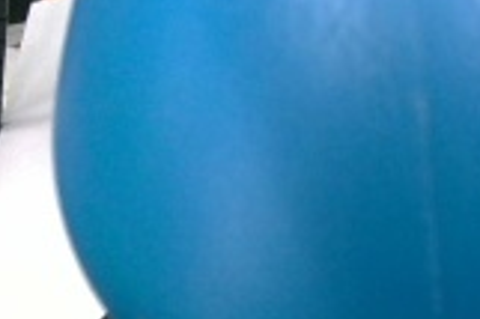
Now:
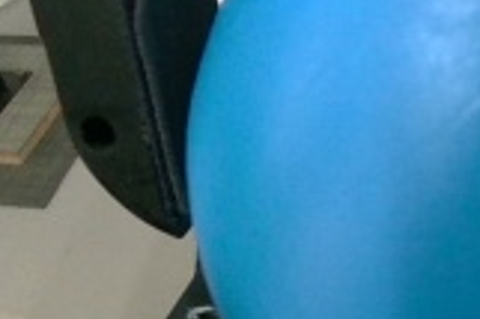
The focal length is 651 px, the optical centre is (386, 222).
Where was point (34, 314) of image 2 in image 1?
out of view
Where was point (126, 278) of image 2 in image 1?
out of view
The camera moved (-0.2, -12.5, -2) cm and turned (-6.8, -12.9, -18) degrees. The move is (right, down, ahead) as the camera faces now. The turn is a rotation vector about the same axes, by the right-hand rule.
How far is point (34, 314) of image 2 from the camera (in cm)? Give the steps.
Match in image 1: out of view, so can't triangulate
Estimated depth ≈ 113.3 cm
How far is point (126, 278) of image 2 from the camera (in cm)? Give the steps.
Match in image 1: out of view, so can't triangulate
Estimated depth ≈ 117.9 cm
